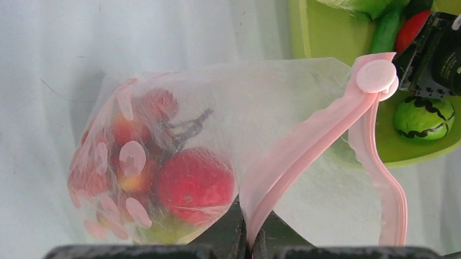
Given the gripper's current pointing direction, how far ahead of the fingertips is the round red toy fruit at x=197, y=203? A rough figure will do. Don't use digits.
Six centimetres
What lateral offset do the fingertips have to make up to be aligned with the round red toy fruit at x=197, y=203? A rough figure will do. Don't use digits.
Left five centimetres
